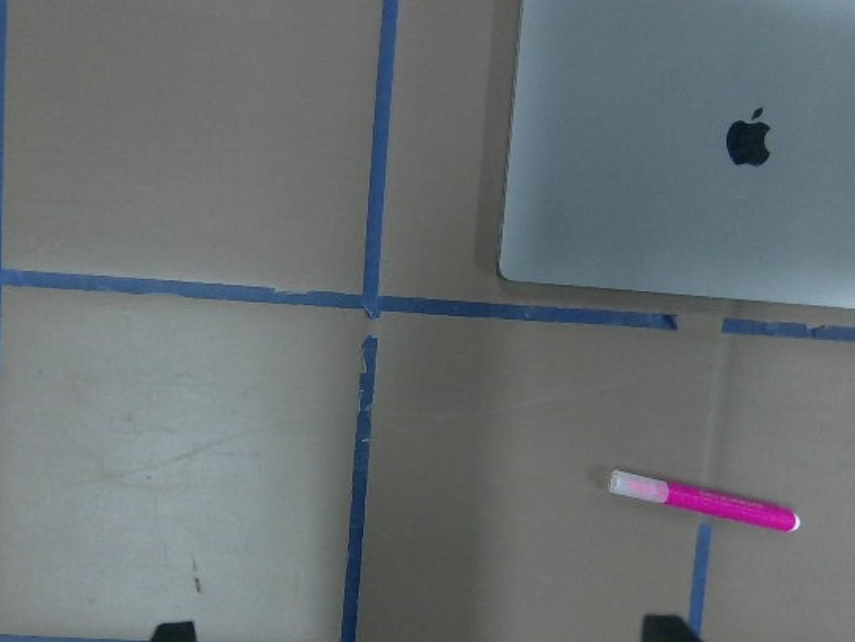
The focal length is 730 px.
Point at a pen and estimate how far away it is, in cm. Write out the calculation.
Pixel: (702, 501)
Edge pixels: (610, 480), (799, 523)
Span in pixels = sqrt((799 - 610)^2 + (523 - 480)^2) = 194 px
Actual span: about 13.6 cm
Depth = focal length * actual span / span in pixels = 730 * 13.6 / 194 = 51.2 cm
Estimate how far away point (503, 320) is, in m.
0.482
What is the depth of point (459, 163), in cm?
47.0
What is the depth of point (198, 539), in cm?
48.3
